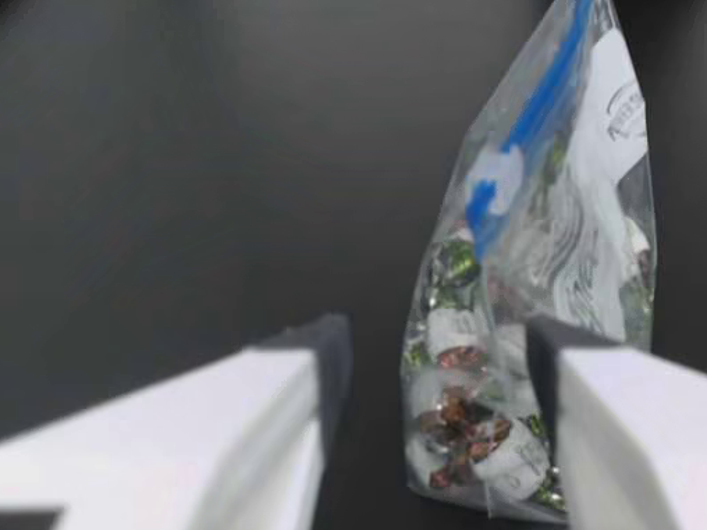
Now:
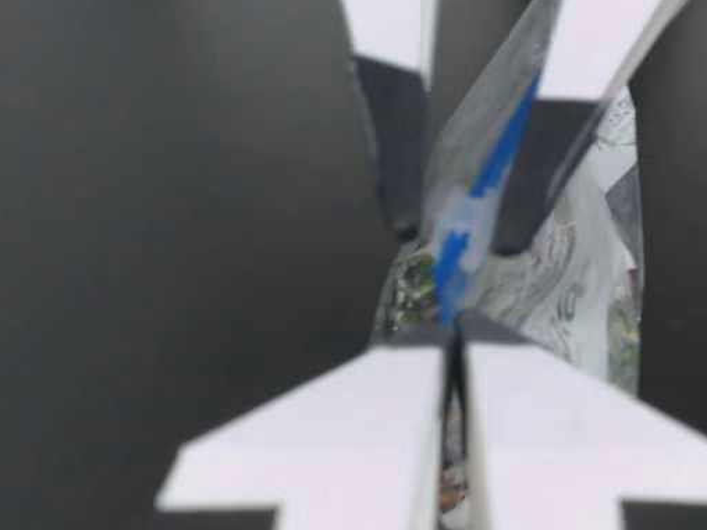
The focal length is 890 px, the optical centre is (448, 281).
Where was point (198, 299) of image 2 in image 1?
[249, 286]
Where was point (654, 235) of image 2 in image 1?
[668, 221]
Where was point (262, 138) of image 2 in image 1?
[302, 141]
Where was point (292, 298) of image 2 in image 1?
[335, 284]
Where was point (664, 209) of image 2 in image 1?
[677, 197]
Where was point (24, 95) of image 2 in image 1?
[83, 107]
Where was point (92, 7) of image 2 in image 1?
[142, 25]
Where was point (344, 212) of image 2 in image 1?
[380, 206]
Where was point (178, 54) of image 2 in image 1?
[223, 67]
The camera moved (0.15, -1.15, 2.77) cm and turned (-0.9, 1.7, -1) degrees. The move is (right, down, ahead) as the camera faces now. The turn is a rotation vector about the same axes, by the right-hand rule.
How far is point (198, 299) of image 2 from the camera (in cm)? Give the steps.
Same point in image 1: (249, 286)
Lens distortion: small
Corrected for the turn = (249, 286) rotated by (0.9, -1.7, 1) degrees = (221, 268)
Parallax in y = 268 - 299 = -31 px
Pixels from centre = 268 - 281 = -13 px
Depth = (focal length * move down - pixels from centre * move ahead) / parallax = (890 * (-1.15) - (-13) * 2.77) / (-31) = (-1023.5 - (-36.01)) / (-31) = -987.49 / (-31) = 31.9 cm
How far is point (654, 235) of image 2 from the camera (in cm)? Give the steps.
Same point in image 1: (668, 221)
Lens distortion: small
Corrected for the turn = (668, 221) rotated by (0.9, -1.7, 1) degrees = (642, 211)
Parallax in y = 211 - 235 = -24 px
Pixels from centre = 211 - 281 = -70 px
Depth = (focal length * move down - pixels from centre * move ahead) / parallax = (890 * (-1.15) - (-70) * 2.77) / (-24) = (-1023.5 - (-193.9)) / (-24) = -829.6 / (-24) = 34.6 cm
